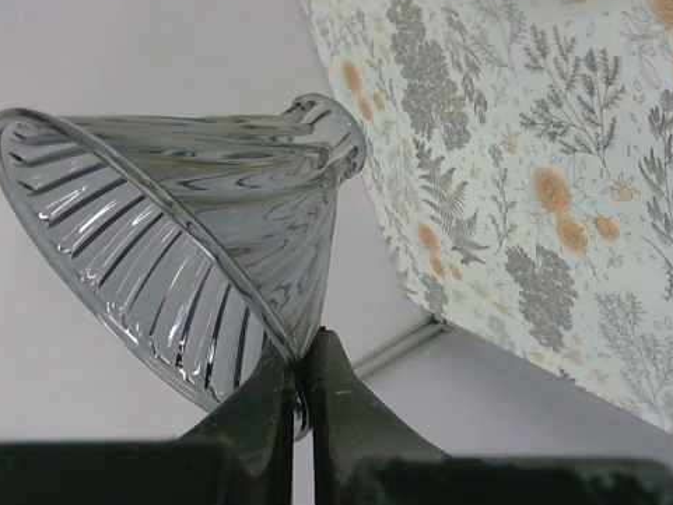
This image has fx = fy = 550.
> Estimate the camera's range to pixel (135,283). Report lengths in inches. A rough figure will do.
Estimated at 7 in.
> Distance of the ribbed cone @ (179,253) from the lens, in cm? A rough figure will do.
The depth is 18 cm.
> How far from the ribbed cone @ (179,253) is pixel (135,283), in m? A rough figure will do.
Approximately 0.02 m.
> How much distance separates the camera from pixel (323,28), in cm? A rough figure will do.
Maybe 66 cm.
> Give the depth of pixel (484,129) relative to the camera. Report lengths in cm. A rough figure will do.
Around 49 cm.
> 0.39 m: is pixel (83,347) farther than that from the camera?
Yes
